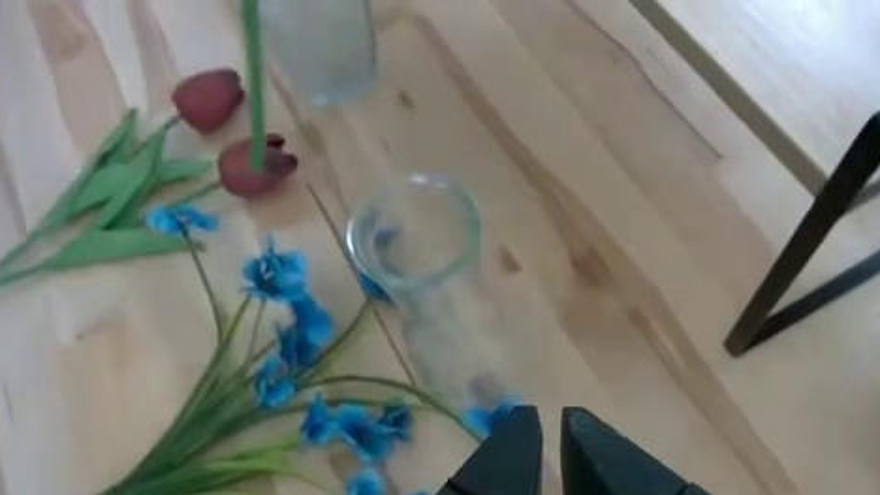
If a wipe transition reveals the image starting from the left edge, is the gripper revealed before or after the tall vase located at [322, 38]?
after
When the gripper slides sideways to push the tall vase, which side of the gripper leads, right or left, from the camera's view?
left
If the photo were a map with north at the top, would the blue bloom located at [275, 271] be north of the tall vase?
no
